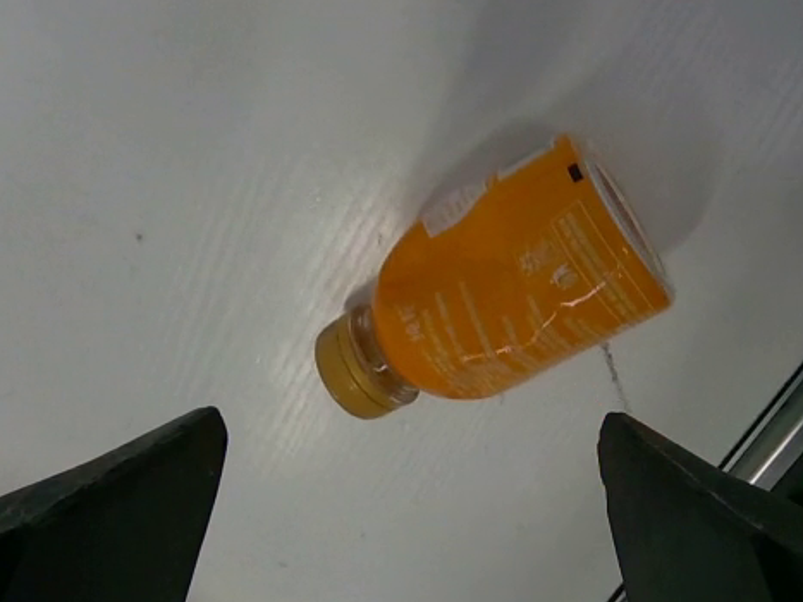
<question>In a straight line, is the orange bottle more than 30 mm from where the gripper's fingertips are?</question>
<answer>Yes</answer>
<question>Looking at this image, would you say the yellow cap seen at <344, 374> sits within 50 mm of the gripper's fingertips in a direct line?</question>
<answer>No</answer>
